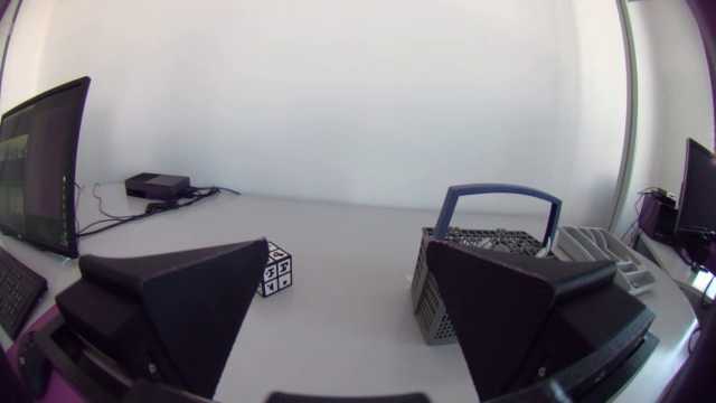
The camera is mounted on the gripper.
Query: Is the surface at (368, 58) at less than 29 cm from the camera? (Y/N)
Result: N
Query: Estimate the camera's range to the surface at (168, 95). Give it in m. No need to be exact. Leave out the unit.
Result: 0.72
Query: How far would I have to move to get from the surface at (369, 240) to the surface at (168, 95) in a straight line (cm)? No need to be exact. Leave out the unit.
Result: 85
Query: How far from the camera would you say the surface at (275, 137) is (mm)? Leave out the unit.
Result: 763
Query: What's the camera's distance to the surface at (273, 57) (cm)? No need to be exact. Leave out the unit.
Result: 70
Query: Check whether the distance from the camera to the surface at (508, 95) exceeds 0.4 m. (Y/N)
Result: Y
